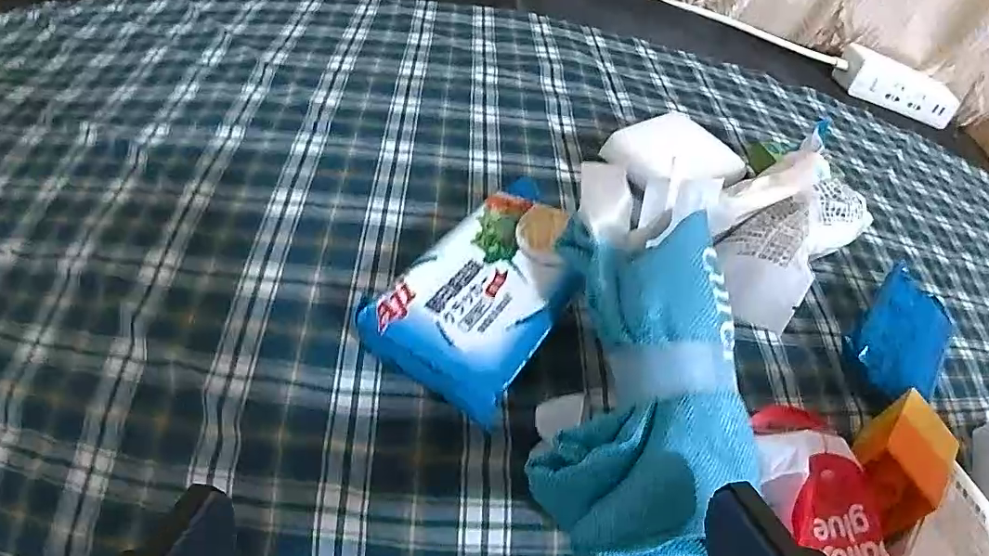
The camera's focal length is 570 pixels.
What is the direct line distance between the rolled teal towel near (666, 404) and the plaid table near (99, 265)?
19.2 cm
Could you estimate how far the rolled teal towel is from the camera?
13.0 cm
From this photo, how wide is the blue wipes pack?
4.4 cm
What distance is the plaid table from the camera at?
17.6 cm
